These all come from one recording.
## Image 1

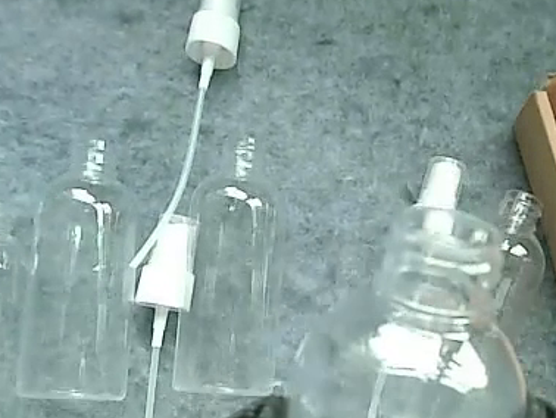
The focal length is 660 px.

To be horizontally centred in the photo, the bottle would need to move right.
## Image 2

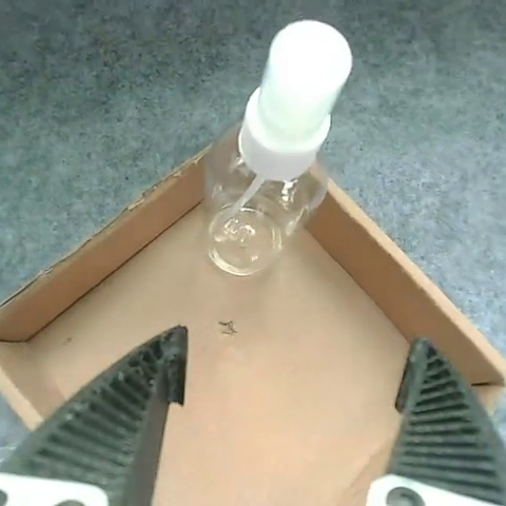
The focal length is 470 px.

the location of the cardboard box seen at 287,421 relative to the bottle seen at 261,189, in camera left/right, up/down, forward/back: 1 inch to the right, 4 inches down and 3 inches forward
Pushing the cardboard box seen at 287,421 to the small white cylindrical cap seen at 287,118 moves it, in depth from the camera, closer
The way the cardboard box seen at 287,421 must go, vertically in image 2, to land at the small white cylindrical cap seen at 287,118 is up.
